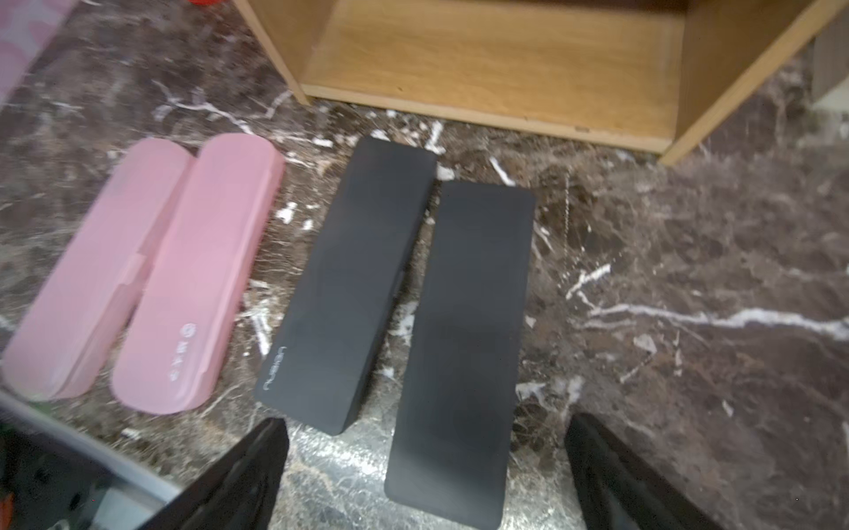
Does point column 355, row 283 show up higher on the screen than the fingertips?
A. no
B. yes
B
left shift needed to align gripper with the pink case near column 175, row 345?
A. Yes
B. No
A
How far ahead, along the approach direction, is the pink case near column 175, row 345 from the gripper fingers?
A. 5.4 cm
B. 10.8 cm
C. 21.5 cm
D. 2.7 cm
B
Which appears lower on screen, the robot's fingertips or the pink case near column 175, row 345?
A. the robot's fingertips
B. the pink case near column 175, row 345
A
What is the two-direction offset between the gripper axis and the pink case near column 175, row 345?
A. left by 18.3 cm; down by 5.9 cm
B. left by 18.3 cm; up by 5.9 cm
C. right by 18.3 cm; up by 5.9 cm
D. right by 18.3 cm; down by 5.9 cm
A
